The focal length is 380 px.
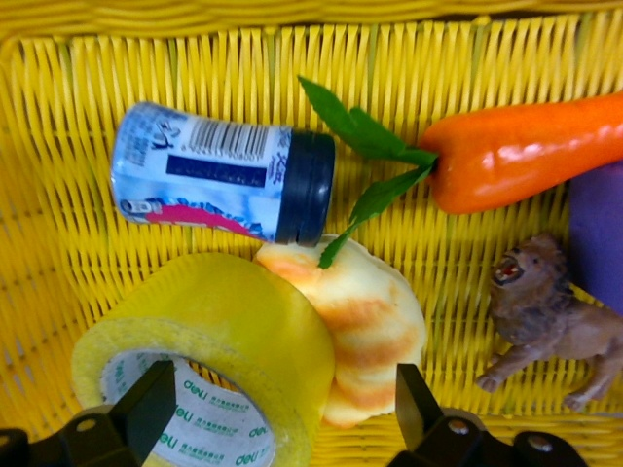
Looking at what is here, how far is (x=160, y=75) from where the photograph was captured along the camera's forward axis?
0.538 feet

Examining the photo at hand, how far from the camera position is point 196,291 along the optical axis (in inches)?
6.12

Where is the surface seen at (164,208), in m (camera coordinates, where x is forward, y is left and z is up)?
(0.138, 0.055, 0.010)

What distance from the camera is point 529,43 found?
0.515 ft

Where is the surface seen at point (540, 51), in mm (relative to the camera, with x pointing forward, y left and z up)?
(158, -96, 78)

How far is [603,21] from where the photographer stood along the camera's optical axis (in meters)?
0.153

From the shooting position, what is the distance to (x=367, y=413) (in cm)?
19.2

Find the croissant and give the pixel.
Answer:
(364, 331)

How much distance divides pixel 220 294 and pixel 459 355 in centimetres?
14.2

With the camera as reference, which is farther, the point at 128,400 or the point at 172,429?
the point at 172,429

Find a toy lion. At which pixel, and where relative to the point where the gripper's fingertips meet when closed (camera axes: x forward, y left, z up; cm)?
(544, 311), offset (0.6, -11.6, 2.5)

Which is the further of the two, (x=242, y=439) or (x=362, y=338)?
(x=242, y=439)

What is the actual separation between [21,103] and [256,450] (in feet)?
0.635

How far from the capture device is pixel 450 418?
10.7 centimetres

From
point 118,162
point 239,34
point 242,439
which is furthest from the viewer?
point 242,439

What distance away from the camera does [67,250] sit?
19.9cm

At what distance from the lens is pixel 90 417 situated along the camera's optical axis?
0.359 ft

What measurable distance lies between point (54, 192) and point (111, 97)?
0.194 ft

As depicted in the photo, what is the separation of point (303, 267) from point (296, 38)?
98 millimetres
